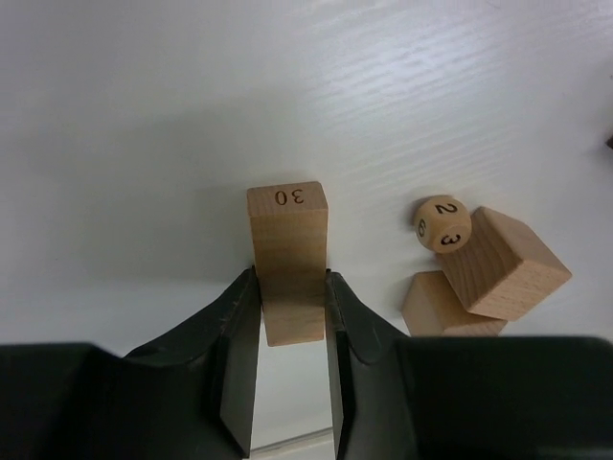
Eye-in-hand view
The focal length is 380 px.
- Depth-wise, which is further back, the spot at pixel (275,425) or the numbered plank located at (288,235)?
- The spot at pixel (275,425)
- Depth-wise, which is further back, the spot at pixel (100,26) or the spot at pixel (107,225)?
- The spot at pixel (107,225)
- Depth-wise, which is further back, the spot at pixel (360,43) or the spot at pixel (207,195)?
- The spot at pixel (207,195)
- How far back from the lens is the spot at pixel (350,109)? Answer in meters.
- 0.109 m
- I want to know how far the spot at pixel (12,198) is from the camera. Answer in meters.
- 0.109 m
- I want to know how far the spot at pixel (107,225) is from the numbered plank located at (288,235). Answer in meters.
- 0.059 m
